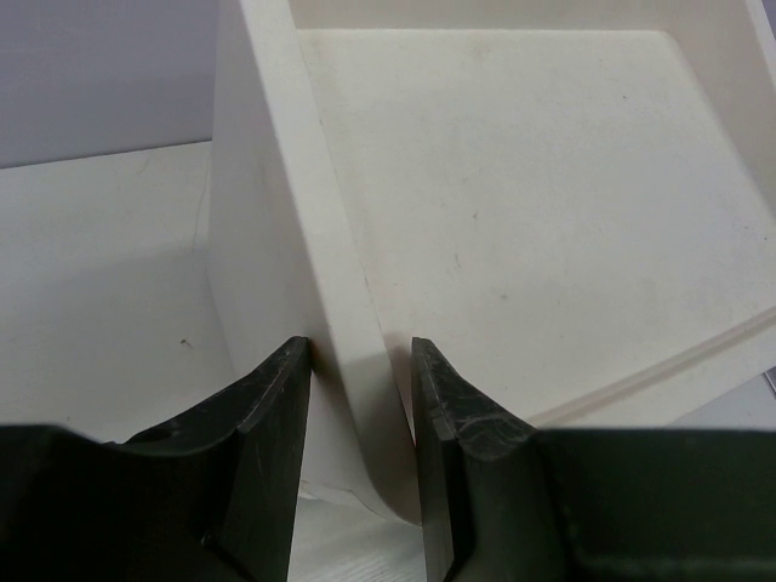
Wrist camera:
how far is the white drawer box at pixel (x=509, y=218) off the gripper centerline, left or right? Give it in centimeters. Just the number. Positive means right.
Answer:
5.6
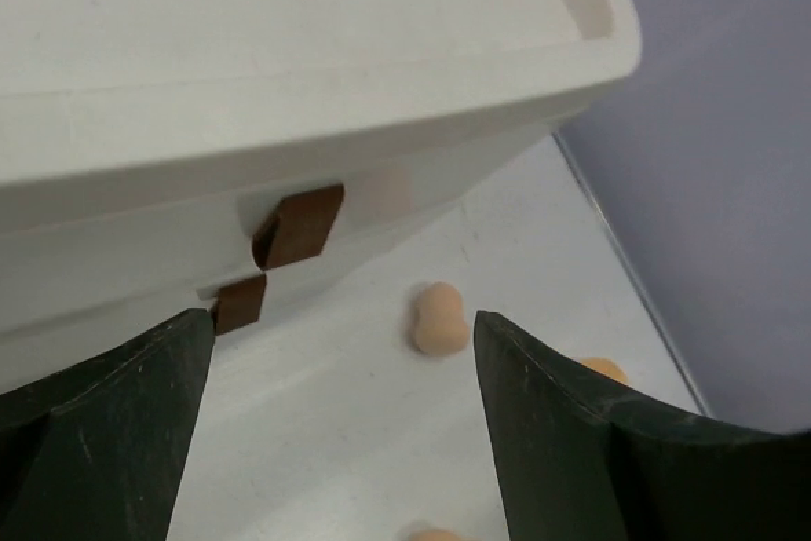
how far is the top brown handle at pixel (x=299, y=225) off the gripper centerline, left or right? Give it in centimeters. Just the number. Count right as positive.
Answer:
-1.3
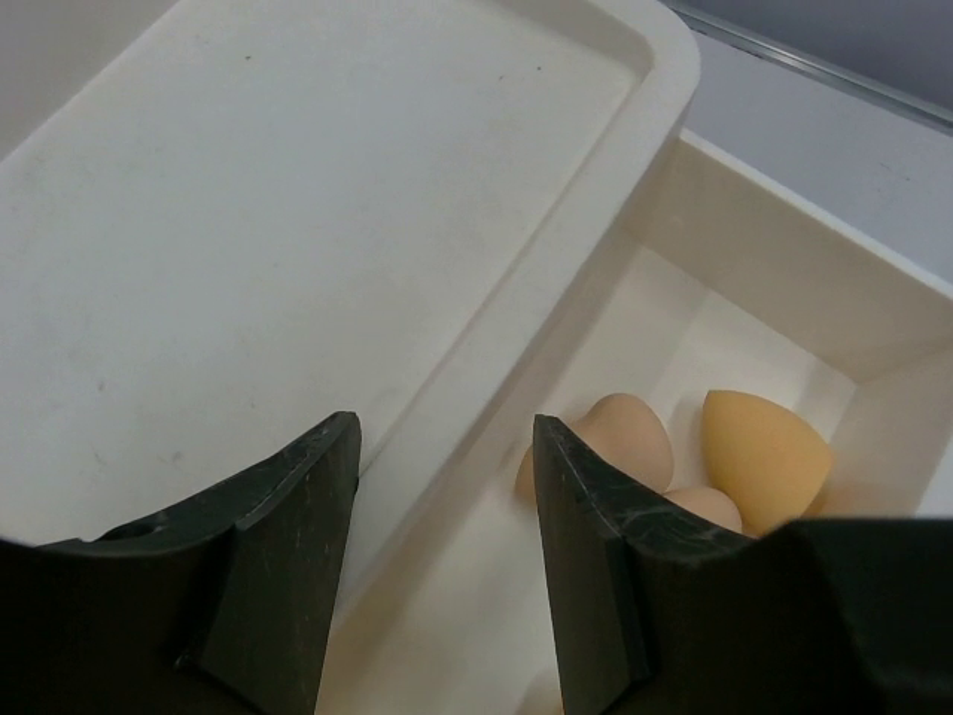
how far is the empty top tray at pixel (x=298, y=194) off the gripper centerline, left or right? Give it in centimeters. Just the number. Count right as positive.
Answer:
-4.8
